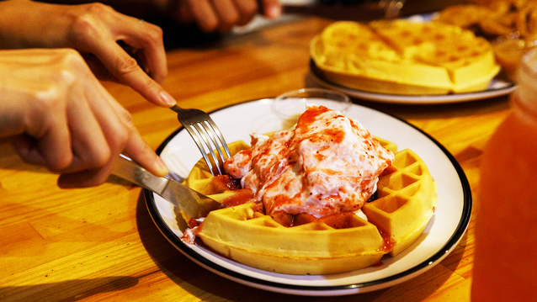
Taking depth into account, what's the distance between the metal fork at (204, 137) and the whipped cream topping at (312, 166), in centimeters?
~11.3 cm.
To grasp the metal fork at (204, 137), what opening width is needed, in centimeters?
~2.2 cm.
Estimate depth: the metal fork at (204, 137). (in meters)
~0.488 m.
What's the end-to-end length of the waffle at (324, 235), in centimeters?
~16.1 cm.
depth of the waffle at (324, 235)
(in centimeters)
~38.8 cm.
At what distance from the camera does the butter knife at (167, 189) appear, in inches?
~16.0 in.
